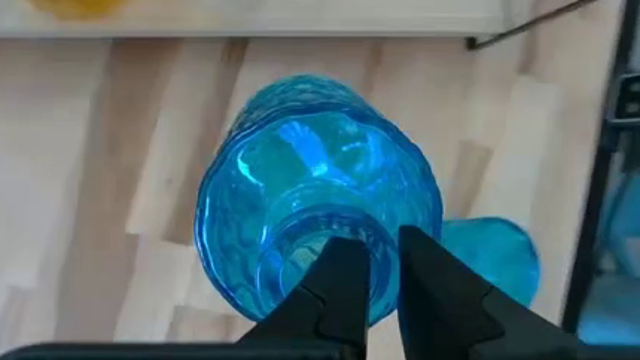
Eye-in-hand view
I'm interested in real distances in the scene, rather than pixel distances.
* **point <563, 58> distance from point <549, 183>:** 112 mm.
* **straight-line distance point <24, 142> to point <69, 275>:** 91 mm.
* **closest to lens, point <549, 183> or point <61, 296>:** Point <61, 296>.
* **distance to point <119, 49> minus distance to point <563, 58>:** -86 mm.
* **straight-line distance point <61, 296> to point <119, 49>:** 167 mm.
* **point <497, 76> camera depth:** 398 mm.
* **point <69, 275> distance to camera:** 322 mm.
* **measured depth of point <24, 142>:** 315 mm.
